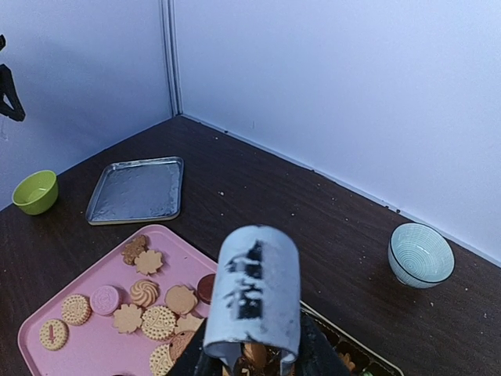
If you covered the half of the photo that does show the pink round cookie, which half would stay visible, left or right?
Right

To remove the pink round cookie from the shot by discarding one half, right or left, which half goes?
Left

